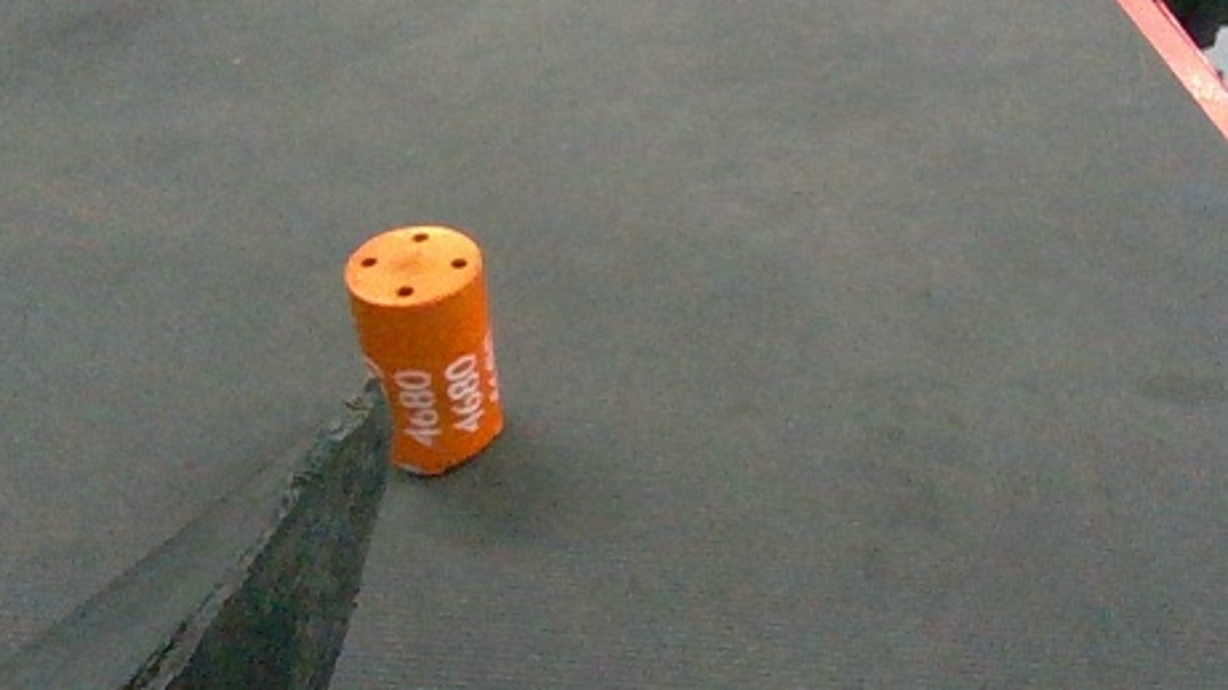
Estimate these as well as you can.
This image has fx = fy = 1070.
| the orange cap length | 86 mm. |
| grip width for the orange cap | 40 mm. |
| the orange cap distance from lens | 350 mm. |
